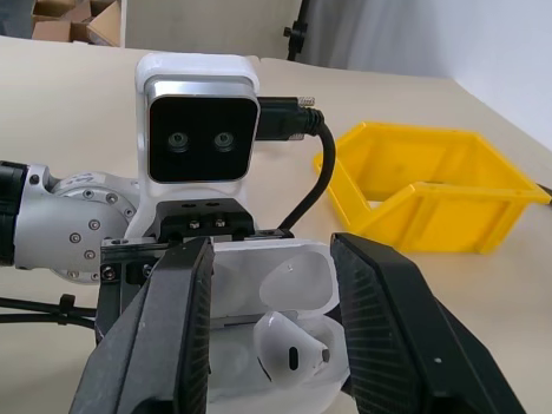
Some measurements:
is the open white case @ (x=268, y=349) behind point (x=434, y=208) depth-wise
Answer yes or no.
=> no
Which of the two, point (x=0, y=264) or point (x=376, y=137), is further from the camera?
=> point (x=376, y=137)
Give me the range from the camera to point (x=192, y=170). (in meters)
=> 0.174
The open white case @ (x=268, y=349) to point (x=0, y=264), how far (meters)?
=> 0.166
